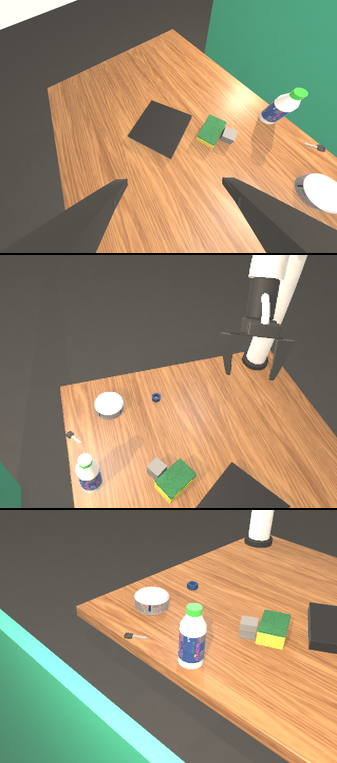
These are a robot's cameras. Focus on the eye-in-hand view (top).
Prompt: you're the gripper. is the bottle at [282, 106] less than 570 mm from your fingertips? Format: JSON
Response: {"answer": true}

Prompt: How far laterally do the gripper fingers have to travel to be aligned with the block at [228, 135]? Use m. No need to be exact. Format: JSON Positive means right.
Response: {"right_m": 0.18}

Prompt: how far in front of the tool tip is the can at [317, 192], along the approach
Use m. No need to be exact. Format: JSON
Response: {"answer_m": 0.16}

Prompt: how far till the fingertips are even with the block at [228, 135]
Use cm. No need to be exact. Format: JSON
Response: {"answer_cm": 26}

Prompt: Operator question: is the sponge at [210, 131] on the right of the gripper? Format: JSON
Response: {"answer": true}

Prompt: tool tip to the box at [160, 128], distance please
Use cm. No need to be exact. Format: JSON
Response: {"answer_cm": 31}

